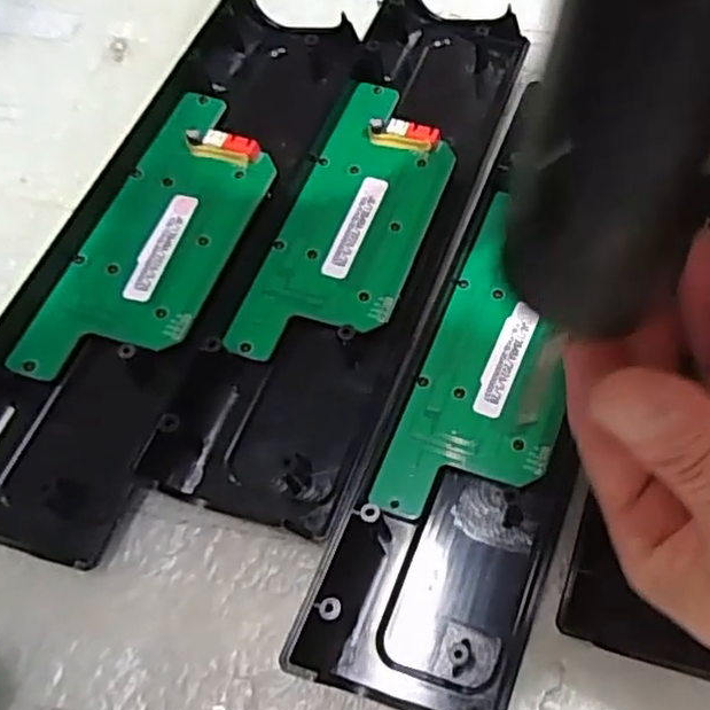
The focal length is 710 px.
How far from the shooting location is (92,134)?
0.35 meters

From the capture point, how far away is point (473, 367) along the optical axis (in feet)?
0.85

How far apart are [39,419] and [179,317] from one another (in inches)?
2.31

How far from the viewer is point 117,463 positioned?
0.28 metres

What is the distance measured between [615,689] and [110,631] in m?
0.16

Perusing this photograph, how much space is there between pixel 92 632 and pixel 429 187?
0.654 ft

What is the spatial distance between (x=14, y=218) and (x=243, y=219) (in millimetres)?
97

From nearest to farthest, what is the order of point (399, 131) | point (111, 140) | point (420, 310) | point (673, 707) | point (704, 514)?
point (704, 514) < point (673, 707) < point (420, 310) < point (399, 131) < point (111, 140)

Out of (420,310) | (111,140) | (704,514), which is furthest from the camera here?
(111,140)

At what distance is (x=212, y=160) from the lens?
1.047 ft

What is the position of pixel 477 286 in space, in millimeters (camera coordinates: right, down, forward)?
(50, -27, 273)

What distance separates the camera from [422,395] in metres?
0.26

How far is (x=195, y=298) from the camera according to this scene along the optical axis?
291 mm

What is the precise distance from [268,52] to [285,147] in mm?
57

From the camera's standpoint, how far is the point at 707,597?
0.470 ft

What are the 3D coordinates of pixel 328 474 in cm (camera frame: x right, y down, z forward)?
(-0.6, 4.2, 26.0)

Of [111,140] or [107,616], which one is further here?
[111,140]

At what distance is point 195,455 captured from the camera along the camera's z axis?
10.63 inches

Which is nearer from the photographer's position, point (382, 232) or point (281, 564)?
point (281, 564)

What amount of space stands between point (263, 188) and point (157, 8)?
134 millimetres

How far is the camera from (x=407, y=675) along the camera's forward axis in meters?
0.22

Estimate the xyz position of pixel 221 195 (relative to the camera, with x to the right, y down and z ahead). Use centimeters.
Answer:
(-4.8, -6.4, 31.0)
